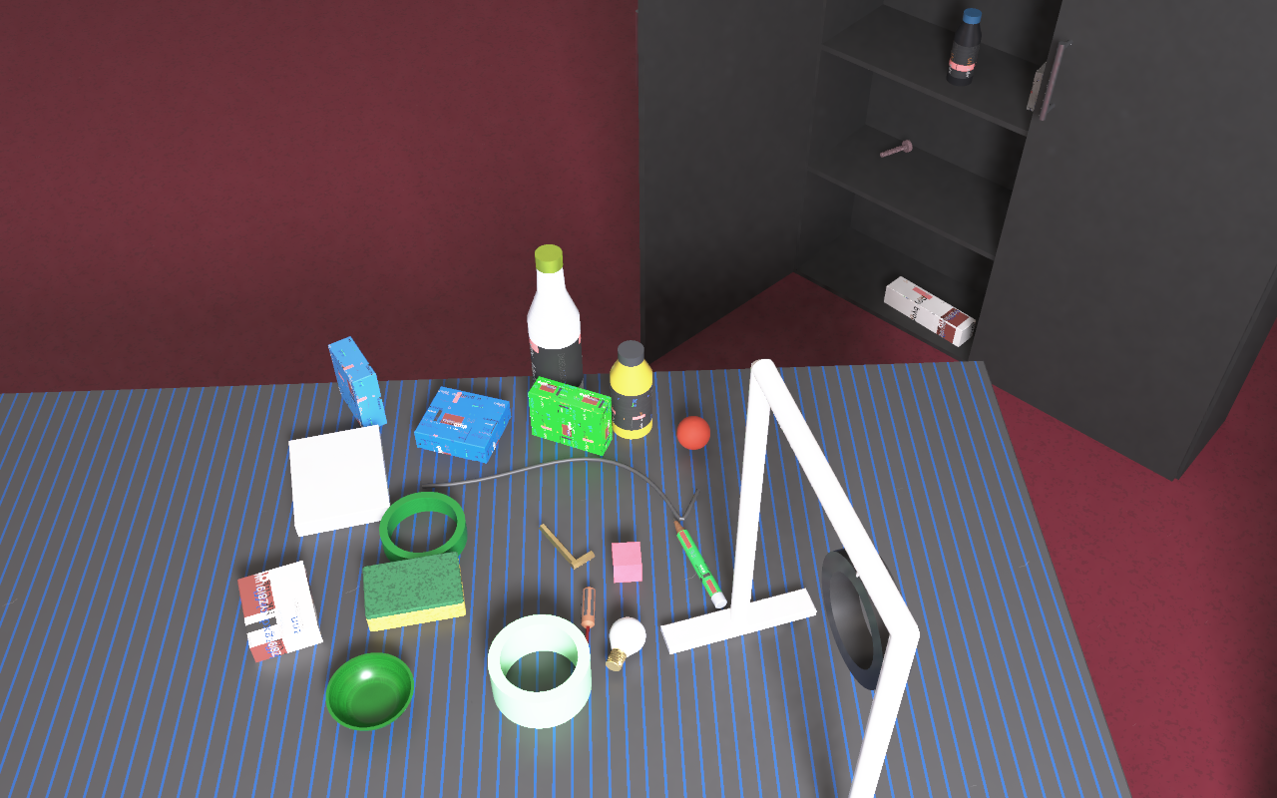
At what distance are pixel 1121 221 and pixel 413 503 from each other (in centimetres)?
127.5

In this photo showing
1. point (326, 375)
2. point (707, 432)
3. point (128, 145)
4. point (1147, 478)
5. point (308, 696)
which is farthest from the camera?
point (128, 145)

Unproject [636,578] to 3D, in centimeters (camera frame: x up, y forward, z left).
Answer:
(-19.1, 129.8, 0.3)

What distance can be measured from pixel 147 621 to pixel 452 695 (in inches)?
13.38

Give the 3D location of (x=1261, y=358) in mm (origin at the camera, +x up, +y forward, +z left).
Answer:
(81, 2426, -1242)

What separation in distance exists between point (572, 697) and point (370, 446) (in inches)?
16.42

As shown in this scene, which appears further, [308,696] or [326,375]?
[326,375]

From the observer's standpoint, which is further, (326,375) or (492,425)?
(326,375)

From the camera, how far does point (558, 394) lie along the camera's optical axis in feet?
4.575

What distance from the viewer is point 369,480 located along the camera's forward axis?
1.374 m

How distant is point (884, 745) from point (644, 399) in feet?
1.913

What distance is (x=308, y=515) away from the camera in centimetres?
134.0

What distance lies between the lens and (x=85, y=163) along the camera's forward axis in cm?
291.7

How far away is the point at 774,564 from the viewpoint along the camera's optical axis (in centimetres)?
131.7

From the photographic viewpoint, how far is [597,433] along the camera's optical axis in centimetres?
140.0

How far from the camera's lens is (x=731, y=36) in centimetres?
204.3

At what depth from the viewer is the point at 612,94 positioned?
3.111m
